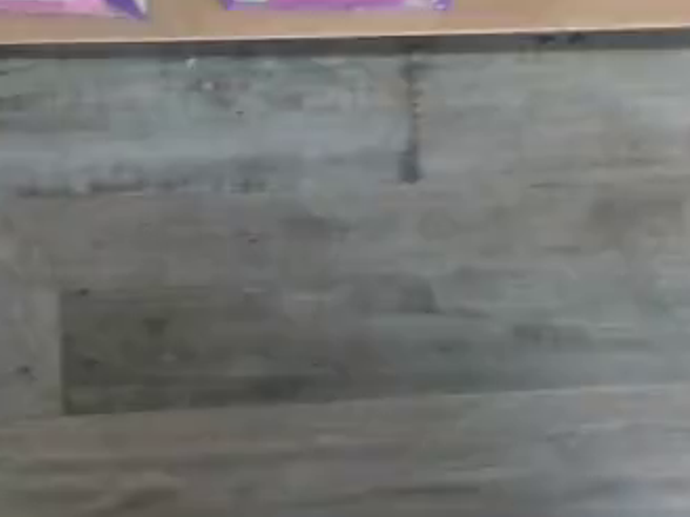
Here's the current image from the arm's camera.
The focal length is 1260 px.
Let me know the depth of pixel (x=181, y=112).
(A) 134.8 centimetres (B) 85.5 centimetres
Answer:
(B)
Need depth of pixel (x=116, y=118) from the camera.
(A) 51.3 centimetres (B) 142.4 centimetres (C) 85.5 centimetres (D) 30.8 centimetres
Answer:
(C)
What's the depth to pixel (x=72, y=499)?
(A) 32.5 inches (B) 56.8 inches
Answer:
(A)
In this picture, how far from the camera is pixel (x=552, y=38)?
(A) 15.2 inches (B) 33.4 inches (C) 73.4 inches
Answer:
(B)
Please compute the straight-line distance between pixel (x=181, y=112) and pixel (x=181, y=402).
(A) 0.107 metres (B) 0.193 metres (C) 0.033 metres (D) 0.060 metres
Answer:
(B)
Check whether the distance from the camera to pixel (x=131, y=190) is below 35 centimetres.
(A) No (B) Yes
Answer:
(A)
